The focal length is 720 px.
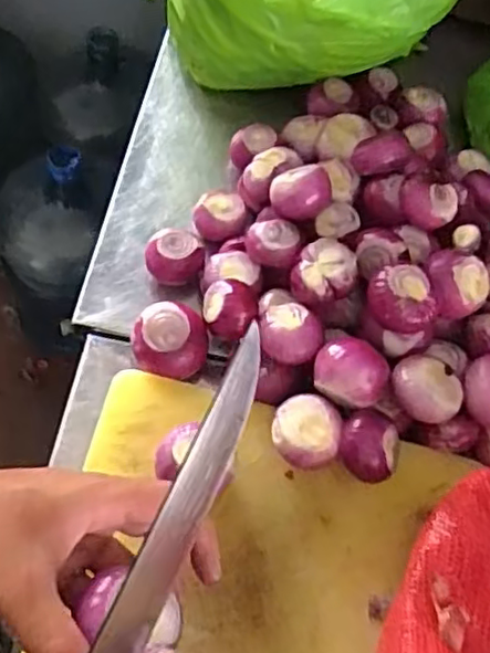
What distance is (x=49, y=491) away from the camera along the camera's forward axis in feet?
1.182

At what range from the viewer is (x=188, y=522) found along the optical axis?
317 millimetres

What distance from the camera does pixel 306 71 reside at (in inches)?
26.70

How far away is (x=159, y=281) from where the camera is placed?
60.8cm

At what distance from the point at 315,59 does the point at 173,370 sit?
317 millimetres

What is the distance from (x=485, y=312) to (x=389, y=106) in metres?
0.230

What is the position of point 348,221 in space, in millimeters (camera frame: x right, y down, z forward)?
(85, -90, 603)

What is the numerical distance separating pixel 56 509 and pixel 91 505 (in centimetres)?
1.8

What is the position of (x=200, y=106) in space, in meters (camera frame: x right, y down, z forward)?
(-0.047, -0.228, 0.721)

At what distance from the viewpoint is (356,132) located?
24.96 inches

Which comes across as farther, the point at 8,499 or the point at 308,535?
the point at 308,535

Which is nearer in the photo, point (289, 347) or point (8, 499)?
point (8, 499)

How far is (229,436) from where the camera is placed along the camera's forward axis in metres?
0.311

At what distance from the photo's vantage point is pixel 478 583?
478 millimetres

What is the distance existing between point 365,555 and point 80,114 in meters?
0.938

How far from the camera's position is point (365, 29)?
60.0 cm

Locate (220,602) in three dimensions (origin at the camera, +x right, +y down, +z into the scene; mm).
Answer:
(-19, 186, 506)

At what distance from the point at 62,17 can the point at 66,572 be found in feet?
4.778

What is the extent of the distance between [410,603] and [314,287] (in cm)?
22.7

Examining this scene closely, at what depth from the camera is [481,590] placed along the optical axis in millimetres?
478
